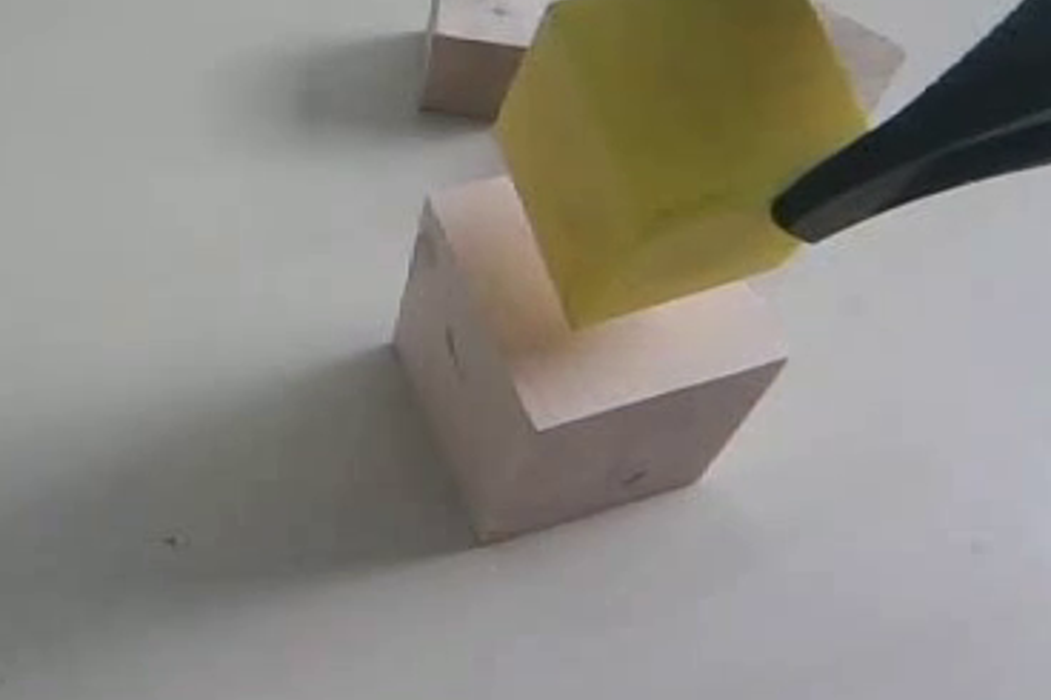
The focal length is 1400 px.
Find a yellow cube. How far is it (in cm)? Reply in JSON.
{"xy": [678, 92], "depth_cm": 30.4}
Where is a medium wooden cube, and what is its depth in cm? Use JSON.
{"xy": [555, 421], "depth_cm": 36.7}
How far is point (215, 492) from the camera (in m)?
0.438
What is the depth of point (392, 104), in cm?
51.5
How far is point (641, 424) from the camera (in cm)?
39.0
